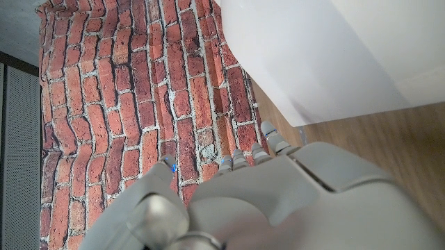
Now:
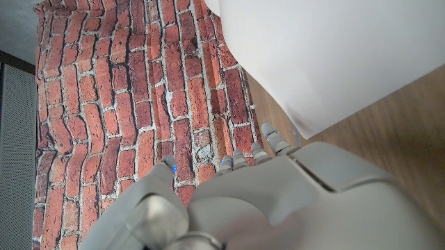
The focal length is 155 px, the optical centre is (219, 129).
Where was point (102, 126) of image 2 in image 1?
[106, 127]
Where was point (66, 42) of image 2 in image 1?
[68, 43]
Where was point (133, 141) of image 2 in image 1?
[137, 141]
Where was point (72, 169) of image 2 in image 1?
[77, 170]
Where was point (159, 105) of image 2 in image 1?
[162, 104]
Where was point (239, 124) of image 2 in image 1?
[242, 123]
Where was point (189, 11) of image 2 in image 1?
[190, 10]
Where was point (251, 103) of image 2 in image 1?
[254, 101]
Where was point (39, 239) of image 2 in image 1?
[46, 238]
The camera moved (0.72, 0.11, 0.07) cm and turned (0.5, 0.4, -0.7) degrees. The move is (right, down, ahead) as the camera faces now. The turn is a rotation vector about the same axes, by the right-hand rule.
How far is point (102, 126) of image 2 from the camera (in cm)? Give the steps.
Same point in image 1: (106, 127)
Lens distortion: small
With the camera's turn undone = (106, 127) rotated by (-0.5, -0.4, 0.7) degrees = (104, 127)
Disparity in x = 104 - 102 = 2 px, too small to triangulate
Depth by eye ≈ 58.3 cm
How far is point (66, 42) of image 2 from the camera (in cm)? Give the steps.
Same point in image 1: (68, 43)
Lens distortion: small, but non-square pixels can throw off triangulation
Depth by eye ≈ 63.8 cm
